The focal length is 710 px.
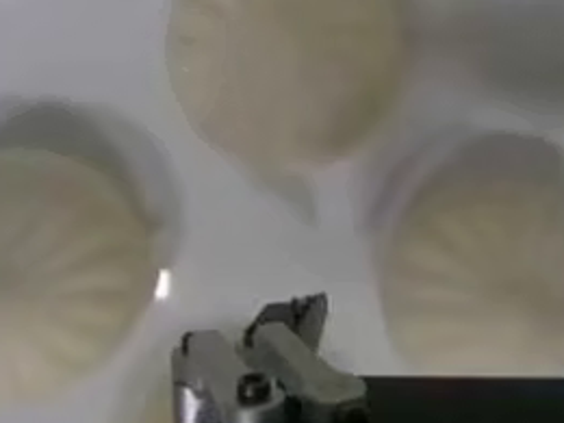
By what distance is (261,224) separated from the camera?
26.5 centimetres

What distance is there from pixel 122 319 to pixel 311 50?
0.12 metres

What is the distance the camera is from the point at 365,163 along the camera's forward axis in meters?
0.26

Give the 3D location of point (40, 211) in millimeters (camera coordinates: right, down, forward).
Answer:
(-80, -1, 263)

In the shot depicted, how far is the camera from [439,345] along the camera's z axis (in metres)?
0.27

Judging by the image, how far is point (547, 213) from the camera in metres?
0.26

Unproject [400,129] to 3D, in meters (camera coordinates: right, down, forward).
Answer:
(0.043, -0.030, 0.257)

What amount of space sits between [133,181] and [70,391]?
0.252 ft

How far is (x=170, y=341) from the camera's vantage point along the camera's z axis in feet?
0.89

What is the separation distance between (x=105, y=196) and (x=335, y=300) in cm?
8.8

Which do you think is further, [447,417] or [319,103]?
[319,103]

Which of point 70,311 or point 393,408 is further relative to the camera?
point 70,311

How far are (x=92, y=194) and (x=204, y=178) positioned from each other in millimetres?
38

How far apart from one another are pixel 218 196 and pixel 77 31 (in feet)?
0.24

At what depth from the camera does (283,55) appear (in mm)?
255

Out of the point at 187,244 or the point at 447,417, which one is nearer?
the point at 447,417

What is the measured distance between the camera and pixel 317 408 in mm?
150

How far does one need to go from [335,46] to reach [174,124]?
63 millimetres

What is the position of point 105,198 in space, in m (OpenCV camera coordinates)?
(-0.059, -0.005, 0.264)

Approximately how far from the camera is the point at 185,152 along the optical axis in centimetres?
26.2

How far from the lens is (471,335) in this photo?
0.27 metres
